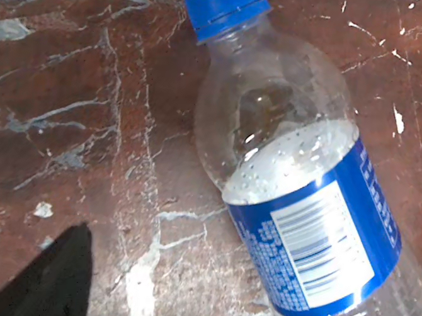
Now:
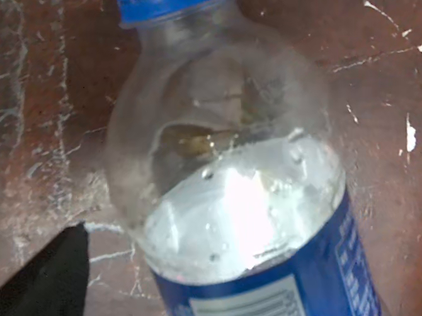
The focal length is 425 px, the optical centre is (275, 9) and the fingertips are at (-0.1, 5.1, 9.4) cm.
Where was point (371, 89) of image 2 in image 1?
[364, 87]
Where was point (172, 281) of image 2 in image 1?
[253, 203]
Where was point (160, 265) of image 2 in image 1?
[247, 195]
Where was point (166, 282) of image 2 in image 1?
[248, 207]
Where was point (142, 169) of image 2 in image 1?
[224, 141]
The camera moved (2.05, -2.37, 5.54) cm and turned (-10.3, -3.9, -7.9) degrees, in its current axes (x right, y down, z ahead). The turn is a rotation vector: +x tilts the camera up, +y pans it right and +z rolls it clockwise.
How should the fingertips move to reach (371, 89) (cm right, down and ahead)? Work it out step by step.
Same point in image 1: (364, 87)
Lens distortion: small
Without the rotation = (364, 87) rotated by (10.3, 3.9, 7.9) degrees = (386, 24)
Disparity in y = 24 − 89 = -65 px
Pixels from centre = 24 − 9 = 15 px
Depth = (focal length × move down − pixels from centre × move ahead) / disparity = (425 × (-2.37) − 15 × 5.54) / (-65) = (-1007.25 − 83.1) / (-65) = -1090.35 / (-65) = 16.8 cm
Right of the camera ≈ 3.8 cm
Down from the camera ≈ 3.0 cm
From the fingertips = (right, down, depth) − fingertips = (3.8, 3.0, 16.8) − (-0.1, 5.1, 9.4) = (3.9, -2.1, 7.4) cm
If I closed now, would that point be between the fingertips? no
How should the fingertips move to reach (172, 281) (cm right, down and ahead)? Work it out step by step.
Same point in image 1: (253, 203)
Lens distortion: small
Without the rotation = (253, 203) rotated by (10.3, 3.9, 7.9) degrees = (263, 114)
Disparity in y = 114 − 281 = -167 px
Pixels from centre = 114 − 9 = 105 px
Depth = (focal length × move down − pixels from centre × move ahead) / disparity = (425 × (-2.37) − 105 × 5.54) / (-167) = (-1007.25 − 581.7) / (-167) = -1588.95 / (-167) = 9.5 cm
Right of the camera ≈ -2.3 cm
Down from the camera ≈ 5.7 cm
From the fingertips = (right, down, depth) − fingertips = (-2.3, 5.7, 9.5) − (-0.1, 5.1, 9.4) = (-2.2, 0.6, 0.1) cm
If I closed now, would that point be between the fingertips? maybe
